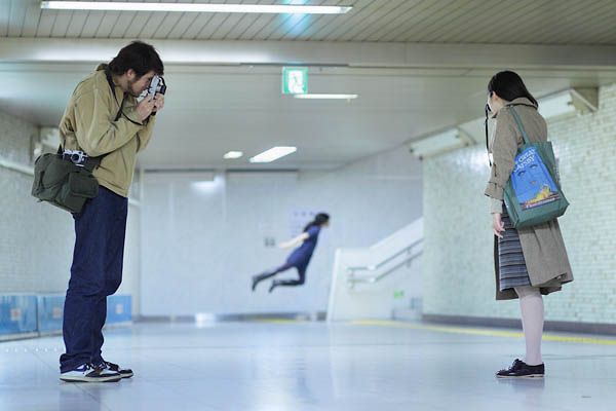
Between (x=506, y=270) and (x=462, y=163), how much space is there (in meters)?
12.6

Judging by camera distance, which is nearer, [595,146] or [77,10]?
[77,10]

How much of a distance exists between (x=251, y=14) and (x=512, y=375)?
18.8 feet

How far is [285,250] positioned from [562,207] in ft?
63.6

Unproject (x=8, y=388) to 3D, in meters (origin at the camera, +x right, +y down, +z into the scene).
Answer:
(-1.51, 0.93, 5.06)

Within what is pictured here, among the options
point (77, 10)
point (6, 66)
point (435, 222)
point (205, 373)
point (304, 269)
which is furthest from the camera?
point (304, 269)

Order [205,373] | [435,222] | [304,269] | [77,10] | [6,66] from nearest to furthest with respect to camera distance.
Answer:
[205,373] → [77,10] → [6,66] → [435,222] → [304,269]

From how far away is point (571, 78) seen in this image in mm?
12750

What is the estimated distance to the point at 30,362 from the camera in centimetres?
746

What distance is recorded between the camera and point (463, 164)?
707 inches

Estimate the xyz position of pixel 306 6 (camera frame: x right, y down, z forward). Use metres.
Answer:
(-0.02, -1.95, 9.80)

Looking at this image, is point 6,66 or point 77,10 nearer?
point 77,10

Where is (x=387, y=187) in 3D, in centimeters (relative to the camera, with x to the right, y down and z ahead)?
(188, -42, 2366)

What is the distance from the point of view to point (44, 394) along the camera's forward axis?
470cm

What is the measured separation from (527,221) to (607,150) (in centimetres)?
822

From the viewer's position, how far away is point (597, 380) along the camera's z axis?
17.4 feet

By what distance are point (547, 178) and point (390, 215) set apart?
18.6 m

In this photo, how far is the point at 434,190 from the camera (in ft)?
63.5

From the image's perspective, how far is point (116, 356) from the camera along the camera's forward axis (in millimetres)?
8164

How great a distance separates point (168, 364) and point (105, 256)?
5.96 feet

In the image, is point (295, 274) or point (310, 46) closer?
point (310, 46)

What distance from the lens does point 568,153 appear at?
14062 millimetres

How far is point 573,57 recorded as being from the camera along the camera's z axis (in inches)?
463
